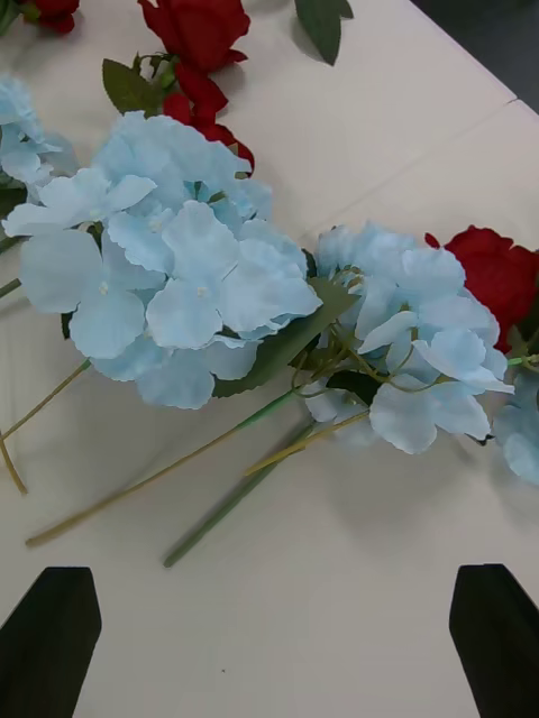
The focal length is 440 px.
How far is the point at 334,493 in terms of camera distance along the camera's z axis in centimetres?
29.5

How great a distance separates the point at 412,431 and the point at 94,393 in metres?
0.214

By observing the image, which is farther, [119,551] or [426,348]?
[119,551]

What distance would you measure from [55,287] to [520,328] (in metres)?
0.280

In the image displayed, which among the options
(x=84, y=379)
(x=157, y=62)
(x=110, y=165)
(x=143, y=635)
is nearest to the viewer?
(x=110, y=165)

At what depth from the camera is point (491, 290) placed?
0.279 metres

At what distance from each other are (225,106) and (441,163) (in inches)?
7.62

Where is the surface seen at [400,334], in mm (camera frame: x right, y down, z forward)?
(68, -13, 221)

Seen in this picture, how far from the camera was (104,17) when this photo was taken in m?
0.413

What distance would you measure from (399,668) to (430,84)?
0.463 meters

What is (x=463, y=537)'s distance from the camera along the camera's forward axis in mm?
289

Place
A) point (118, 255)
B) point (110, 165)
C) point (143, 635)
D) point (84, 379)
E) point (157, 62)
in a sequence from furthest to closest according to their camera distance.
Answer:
point (157, 62) > point (84, 379) > point (143, 635) > point (110, 165) > point (118, 255)

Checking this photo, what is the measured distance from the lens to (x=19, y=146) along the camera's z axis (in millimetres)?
310

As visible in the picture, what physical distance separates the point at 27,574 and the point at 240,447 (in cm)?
15.7

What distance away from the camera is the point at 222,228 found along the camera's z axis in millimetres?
200

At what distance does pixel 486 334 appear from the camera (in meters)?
0.246

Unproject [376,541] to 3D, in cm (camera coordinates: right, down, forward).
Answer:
(7.4, 11.8, 28.7)

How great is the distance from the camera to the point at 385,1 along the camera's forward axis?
1.396 ft

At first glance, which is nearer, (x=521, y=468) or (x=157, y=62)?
(x=521, y=468)

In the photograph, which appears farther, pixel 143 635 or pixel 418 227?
pixel 418 227

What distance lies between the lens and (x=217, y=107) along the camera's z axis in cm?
37.3

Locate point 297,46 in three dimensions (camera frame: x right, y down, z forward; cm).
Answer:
(3.1, -29.3, 40.7)

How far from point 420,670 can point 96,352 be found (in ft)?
0.877
